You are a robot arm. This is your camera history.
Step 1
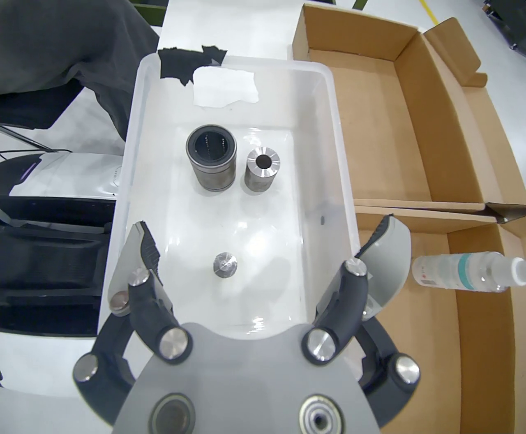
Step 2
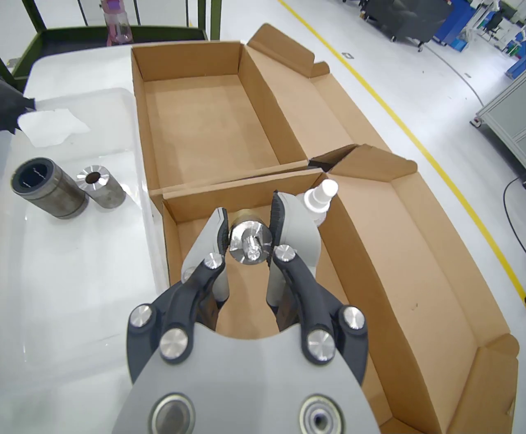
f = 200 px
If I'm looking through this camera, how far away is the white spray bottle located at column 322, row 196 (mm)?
173 millimetres
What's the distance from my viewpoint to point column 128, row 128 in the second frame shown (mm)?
289 millimetres
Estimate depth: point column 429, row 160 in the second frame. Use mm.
1433 millimetres
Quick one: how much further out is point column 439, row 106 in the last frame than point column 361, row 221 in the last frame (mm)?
1686 millimetres
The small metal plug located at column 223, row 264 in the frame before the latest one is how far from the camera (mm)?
189 millimetres
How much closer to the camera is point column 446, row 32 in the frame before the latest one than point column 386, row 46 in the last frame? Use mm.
2109 millimetres
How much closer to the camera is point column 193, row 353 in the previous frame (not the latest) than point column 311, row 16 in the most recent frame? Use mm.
2293 millimetres
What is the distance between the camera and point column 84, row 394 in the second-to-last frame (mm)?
56 millimetres
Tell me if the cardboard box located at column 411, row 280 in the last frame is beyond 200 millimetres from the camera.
Yes
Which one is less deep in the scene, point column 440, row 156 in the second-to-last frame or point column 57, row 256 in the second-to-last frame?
Point column 440, row 156 in the second-to-last frame
